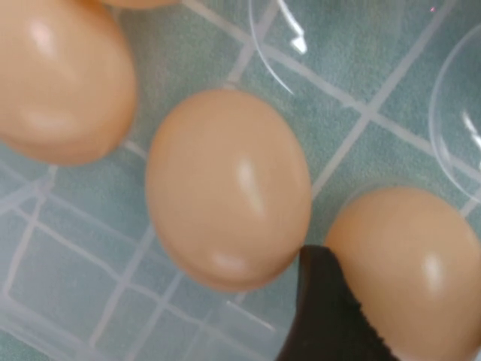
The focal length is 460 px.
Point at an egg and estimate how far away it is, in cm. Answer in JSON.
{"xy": [228, 187], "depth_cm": 10.8}
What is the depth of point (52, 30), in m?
0.109
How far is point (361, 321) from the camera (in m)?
0.077
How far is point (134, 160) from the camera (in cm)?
15.3
